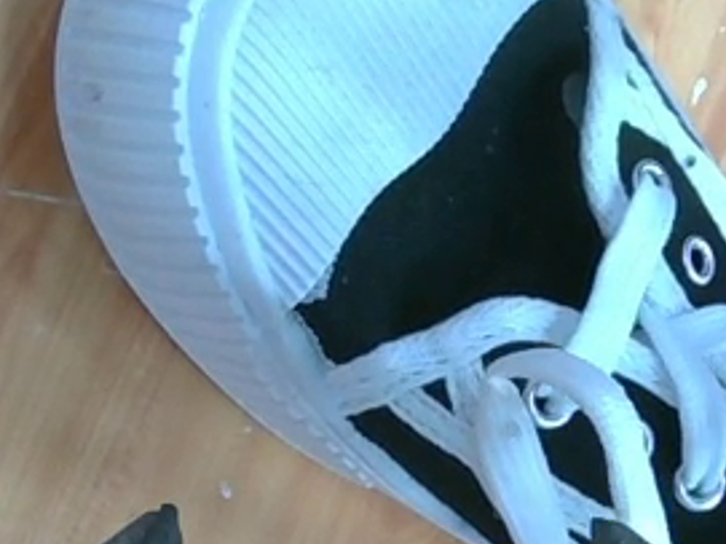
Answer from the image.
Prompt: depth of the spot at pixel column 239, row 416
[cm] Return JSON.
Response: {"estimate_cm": 20.4}

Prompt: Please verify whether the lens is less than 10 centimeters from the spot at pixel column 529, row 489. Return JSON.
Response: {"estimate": false}

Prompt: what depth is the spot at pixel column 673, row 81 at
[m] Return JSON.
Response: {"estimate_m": 0.267}

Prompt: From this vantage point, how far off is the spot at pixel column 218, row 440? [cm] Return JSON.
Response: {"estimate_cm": 20.2}

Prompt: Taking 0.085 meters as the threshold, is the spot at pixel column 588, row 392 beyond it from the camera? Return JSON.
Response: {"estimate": true}

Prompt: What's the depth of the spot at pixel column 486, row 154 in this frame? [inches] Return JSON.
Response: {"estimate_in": 7.2}

